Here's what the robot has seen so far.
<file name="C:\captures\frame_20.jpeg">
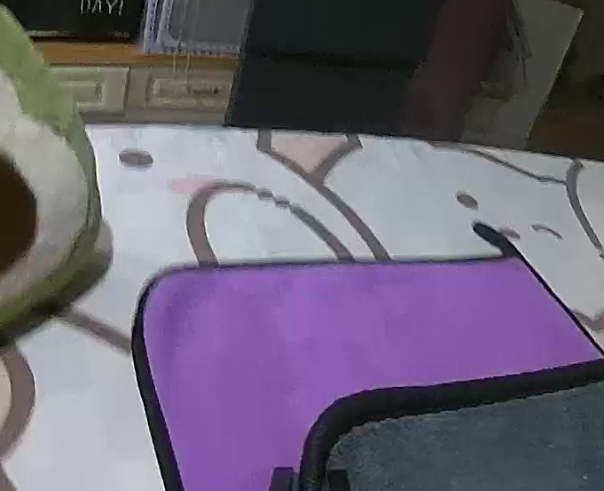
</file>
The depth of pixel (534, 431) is 18.8 cm.
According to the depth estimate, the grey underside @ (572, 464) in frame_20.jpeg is 19.4 cm from the camera.
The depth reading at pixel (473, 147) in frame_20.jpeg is 62.4 cm.
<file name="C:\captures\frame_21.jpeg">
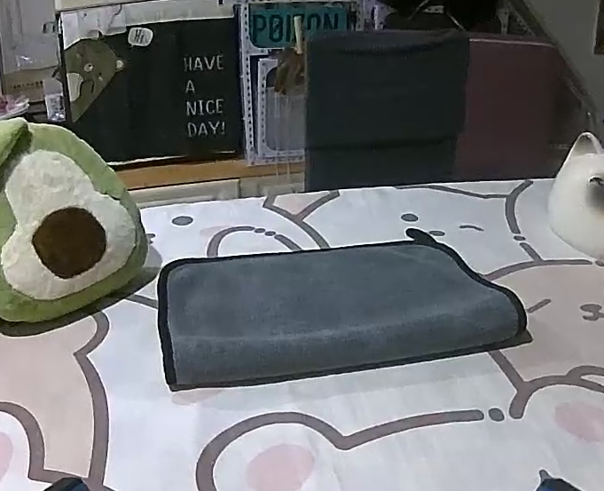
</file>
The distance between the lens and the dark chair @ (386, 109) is 144.2 cm.
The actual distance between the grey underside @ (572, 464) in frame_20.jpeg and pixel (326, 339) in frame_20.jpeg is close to 17.3 cm.
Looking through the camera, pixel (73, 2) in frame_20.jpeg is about 182.2 cm away.
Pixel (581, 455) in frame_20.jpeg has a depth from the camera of 19.5 cm.
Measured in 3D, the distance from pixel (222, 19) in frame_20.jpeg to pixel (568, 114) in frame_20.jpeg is 158.3 cm.
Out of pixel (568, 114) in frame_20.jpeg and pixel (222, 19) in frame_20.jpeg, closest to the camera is pixel (222, 19) in frame_20.jpeg.
